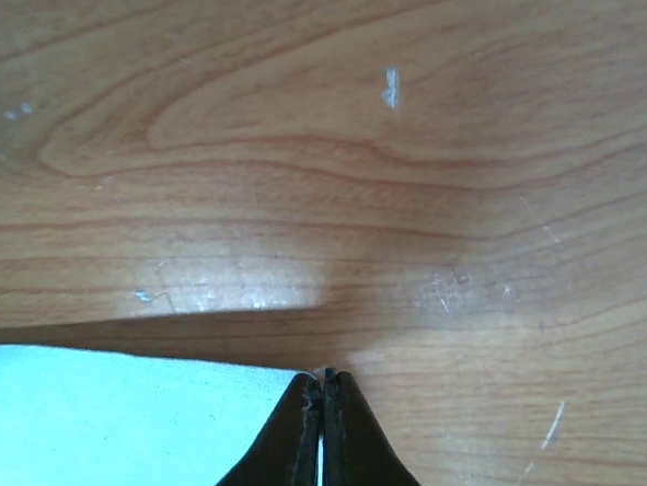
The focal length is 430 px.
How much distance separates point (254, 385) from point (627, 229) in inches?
3.67

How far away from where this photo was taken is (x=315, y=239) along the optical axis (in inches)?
3.71

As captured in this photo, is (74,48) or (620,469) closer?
(74,48)

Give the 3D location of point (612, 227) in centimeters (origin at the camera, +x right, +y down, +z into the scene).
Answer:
(5.9, -0.3, 8.7)

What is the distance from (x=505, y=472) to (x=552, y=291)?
2.29 inches

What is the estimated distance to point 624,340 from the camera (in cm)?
9.8

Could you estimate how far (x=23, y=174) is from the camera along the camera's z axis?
94 mm

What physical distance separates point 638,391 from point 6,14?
0.525ft

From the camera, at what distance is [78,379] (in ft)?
0.39

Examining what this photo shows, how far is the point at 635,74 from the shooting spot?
76 mm

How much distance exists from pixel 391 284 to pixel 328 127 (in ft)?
0.12

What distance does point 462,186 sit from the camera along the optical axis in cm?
8.7

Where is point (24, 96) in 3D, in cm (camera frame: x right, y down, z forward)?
(-6.2, -3.0, 8.7)

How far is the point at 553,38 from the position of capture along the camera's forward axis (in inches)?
2.93

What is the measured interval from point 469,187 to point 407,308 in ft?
0.10

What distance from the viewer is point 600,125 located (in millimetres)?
79

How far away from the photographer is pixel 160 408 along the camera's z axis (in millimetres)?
119

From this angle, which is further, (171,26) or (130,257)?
(130,257)

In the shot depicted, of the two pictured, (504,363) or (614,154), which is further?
(504,363)

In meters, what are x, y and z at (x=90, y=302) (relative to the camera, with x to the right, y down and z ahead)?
(-0.059, 0.015, 0.107)

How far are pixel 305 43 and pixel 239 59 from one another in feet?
0.04
